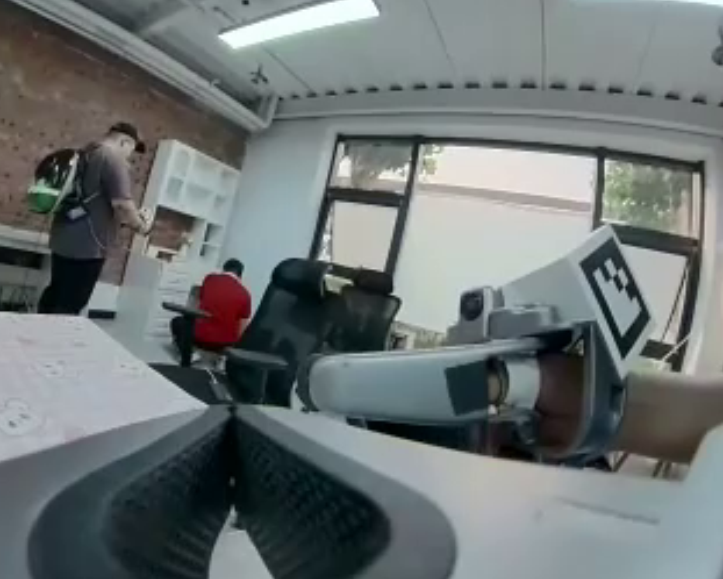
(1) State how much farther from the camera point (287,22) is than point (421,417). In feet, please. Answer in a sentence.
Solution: It's 5.6 feet deeper.
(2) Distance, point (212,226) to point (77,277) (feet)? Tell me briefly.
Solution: approx 6.7 feet
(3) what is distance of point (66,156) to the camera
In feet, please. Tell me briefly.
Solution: Around 4.1 feet.
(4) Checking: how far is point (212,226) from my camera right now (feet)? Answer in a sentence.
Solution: It's about 11.1 feet away.
